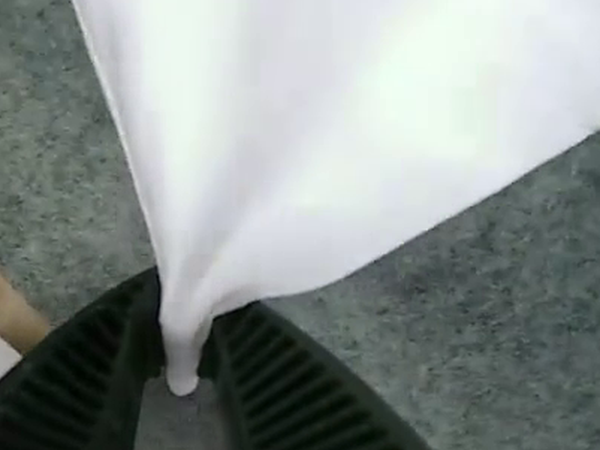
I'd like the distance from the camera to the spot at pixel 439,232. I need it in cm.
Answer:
~18cm.
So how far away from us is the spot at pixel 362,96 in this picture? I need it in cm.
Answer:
~15cm.
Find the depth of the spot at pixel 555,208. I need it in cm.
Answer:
~18cm.
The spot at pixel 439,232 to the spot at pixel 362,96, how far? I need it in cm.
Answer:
~5cm.
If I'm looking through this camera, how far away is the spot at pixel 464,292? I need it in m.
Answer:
~0.19m.
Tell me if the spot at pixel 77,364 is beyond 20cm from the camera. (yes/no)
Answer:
No.
